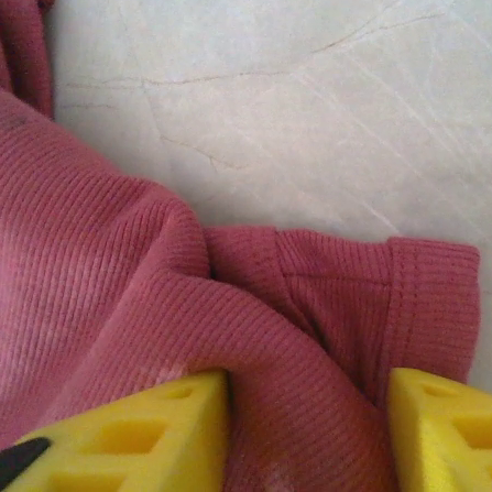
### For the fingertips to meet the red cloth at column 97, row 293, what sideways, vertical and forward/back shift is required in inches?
left by 2 in; up by 1 in; forward by 1 in

